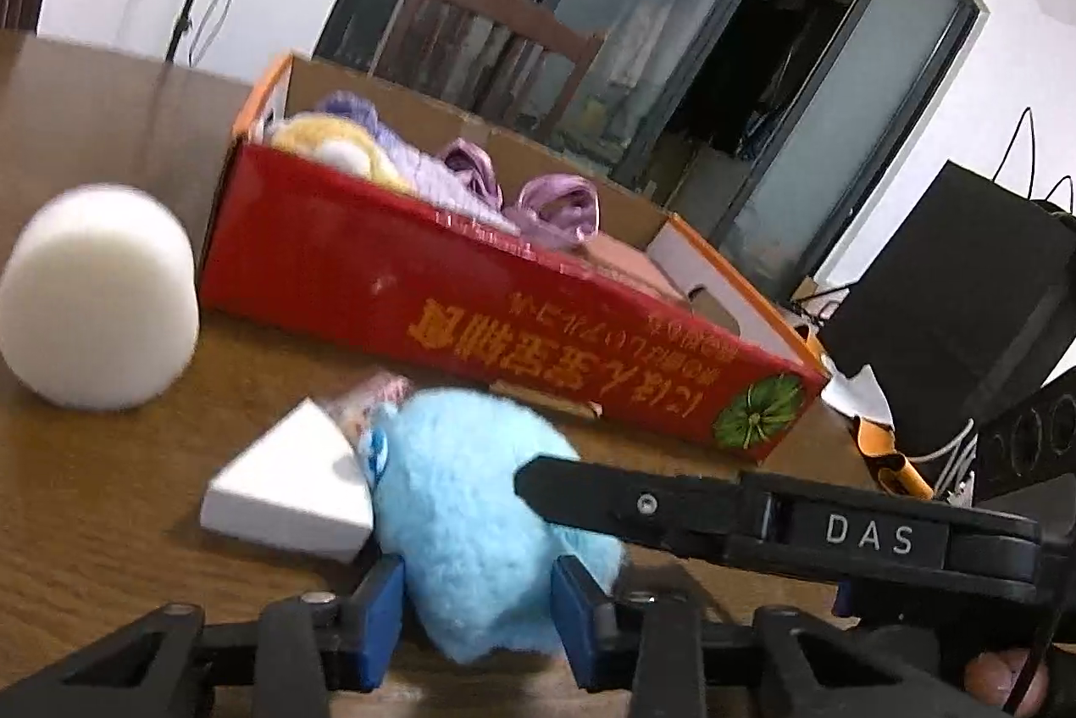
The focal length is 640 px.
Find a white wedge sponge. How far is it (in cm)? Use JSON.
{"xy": [291, 487], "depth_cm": 15.2}
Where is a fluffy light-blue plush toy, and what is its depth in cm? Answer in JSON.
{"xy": [477, 520], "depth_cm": 15.4}
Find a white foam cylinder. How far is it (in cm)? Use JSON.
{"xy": [96, 296], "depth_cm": 13.8}
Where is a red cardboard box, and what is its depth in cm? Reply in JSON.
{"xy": [485, 308], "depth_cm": 24.5}
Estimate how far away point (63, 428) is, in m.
0.15
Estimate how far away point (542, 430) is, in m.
0.19
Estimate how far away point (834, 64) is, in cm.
193.6
